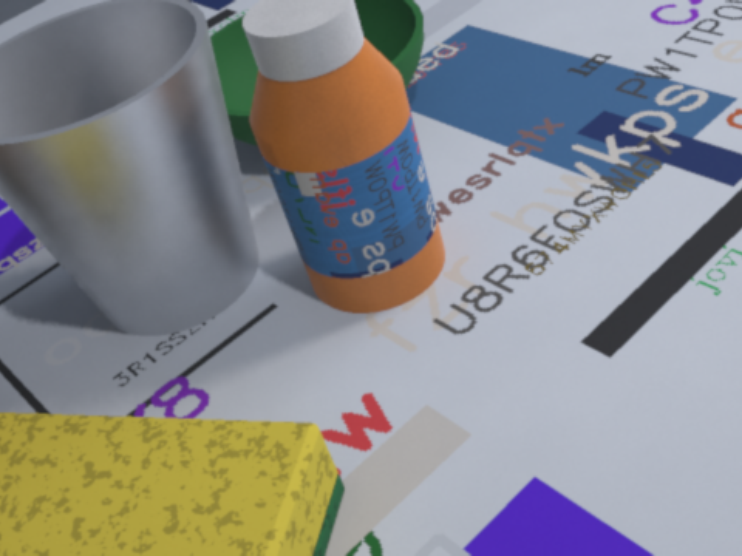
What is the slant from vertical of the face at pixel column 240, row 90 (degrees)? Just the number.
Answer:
43
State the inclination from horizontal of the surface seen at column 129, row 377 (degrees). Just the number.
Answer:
0
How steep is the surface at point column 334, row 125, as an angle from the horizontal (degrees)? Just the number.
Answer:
63
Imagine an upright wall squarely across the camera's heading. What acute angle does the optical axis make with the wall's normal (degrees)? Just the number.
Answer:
40
